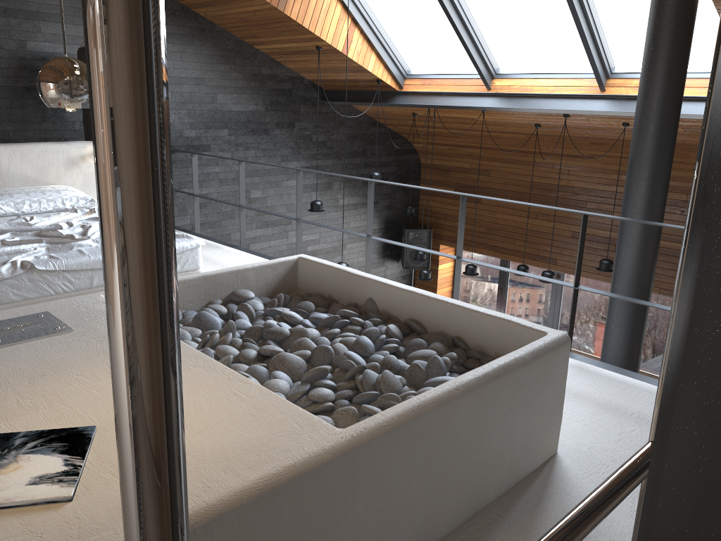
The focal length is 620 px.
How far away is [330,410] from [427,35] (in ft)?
18.4

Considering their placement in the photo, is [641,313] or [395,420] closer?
[395,420]

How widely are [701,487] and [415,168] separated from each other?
10.4 meters

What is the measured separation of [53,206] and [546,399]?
12.9 ft

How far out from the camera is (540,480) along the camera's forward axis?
2.65 meters

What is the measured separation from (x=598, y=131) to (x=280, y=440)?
639 centimetres

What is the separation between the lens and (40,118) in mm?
6410

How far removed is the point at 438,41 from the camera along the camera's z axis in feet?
22.9

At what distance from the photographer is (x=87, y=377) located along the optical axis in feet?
7.10

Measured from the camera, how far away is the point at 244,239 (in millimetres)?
6637

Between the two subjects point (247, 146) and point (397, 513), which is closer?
point (397, 513)

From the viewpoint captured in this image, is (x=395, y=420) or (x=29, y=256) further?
(x=29, y=256)

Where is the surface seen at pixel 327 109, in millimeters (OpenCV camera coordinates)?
(-474, -2262, 8851)

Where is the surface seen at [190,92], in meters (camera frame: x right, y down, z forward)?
(-2.00, -2.07, 7.33)

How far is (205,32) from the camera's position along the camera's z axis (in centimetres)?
731

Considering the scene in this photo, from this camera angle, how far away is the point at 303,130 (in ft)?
28.3

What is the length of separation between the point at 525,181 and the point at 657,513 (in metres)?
9.37

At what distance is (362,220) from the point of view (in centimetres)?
982

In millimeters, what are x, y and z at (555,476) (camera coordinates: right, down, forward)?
(836, 890, 2682)

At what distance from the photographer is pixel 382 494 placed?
1.95 meters

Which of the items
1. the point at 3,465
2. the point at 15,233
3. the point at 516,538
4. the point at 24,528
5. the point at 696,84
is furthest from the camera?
the point at 696,84

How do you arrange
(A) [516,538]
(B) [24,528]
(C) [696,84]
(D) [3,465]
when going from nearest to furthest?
(B) [24,528] → (D) [3,465] → (A) [516,538] → (C) [696,84]

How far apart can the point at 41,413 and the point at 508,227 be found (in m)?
8.37
